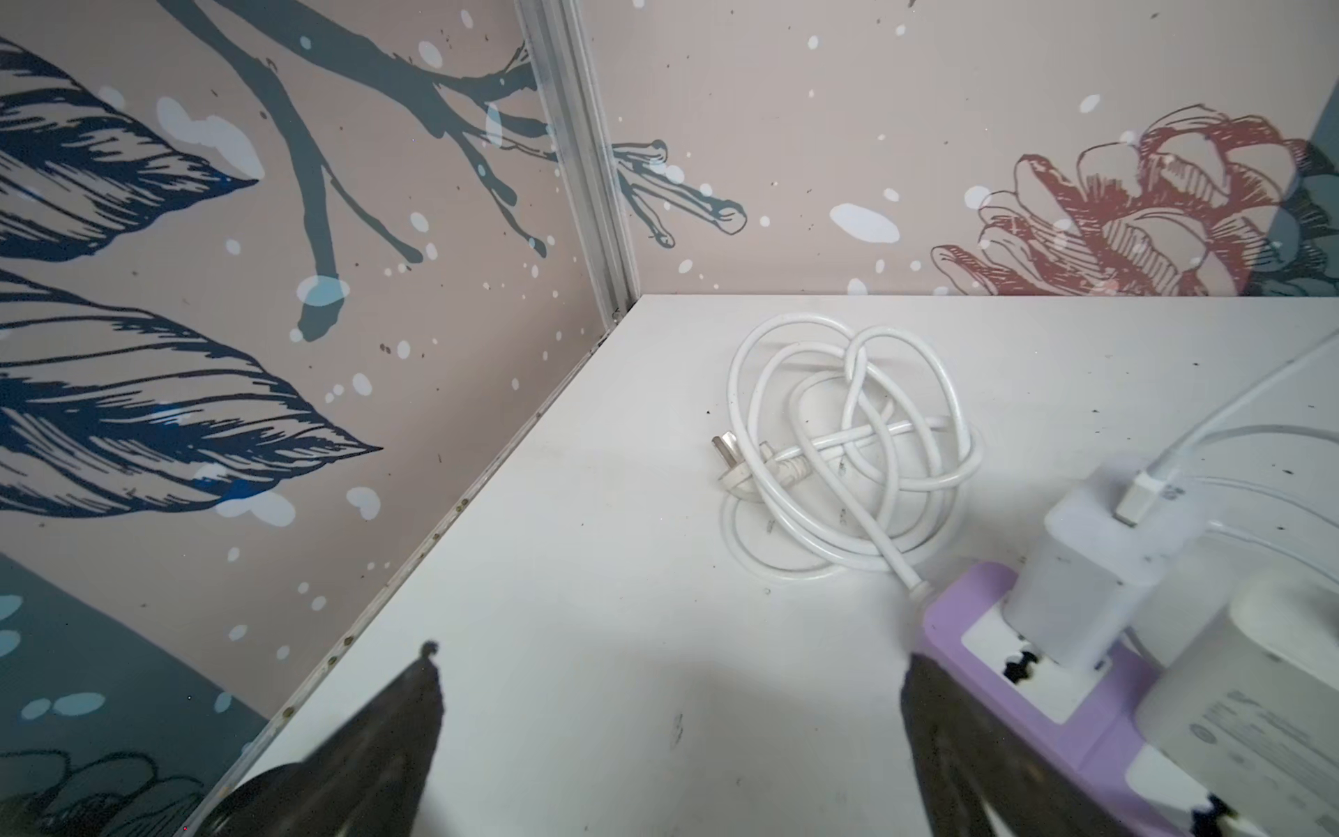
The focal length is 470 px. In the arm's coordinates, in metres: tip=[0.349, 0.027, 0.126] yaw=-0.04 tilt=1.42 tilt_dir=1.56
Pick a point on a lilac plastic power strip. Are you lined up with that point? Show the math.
Lilac plastic power strip: pixel (970, 600)
Spot straight below the gripper: below the image
Gap right in the image ≈ 0.105 m
Gap up in the image ≈ 0.059 m
Image right, in the arm's axes = (cos(yaw), sin(yaw)) = (cos(-0.04), sin(-0.04)) = (0.999, -0.040)
Image up, in the arm's axes = (-sin(yaw), cos(yaw)) = (0.040, 0.999)
Move = gap right × image right + gap up × image up = 0.105 × (0.999, -0.040) + 0.059 × (0.040, 0.999) = (0.107, 0.055) m
Target = tip + move = (0.349, 0.027) + (0.107, 0.055) = (0.456, 0.082) m
Distance to move = √(0.107² + 0.055²) = 0.120 m
Lined up (within 0.02 m)? 0.120 ≥ 0.02, so no
